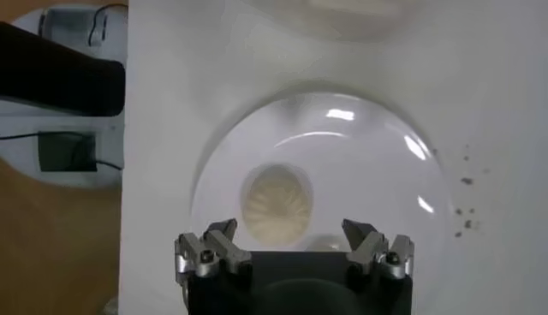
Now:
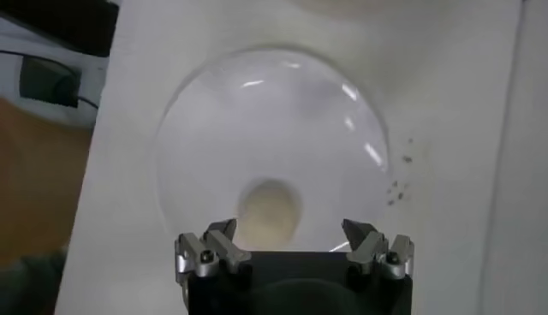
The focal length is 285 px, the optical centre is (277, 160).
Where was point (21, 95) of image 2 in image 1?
[42, 170]
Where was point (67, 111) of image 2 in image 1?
[87, 176]
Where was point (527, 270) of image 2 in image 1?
out of view
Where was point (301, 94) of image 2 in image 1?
[335, 135]
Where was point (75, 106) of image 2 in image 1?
[95, 170]
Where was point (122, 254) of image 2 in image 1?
out of view
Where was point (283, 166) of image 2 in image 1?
[331, 218]
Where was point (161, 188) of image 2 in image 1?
hidden
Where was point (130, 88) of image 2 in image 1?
[151, 167]
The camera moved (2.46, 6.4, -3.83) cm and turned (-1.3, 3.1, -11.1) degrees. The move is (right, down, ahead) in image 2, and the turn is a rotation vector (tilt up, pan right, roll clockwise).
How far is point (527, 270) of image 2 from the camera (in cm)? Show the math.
Match in image 1: out of view, so can't triangulate
Depth ≈ 42.4 cm
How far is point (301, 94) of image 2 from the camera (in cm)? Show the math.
Match in image 1: (335, 135)
Lens distortion: small
Corrected for the turn = (335, 135) rotated by (1.3, -3.1, 11.1) degrees = (324, 139)
Parallax in y = 139 − 94 = 45 px
Pixels from centre = 139 − 160 = -21 px
Depth = (focal length × move down − pixels from centre × move ahead) / parallax = (285 × 6.4 − (-21) × (-3.83)) / 45 = (1824 − 80.43) / 45 = 1743.57 / 45 = 38.7 cm
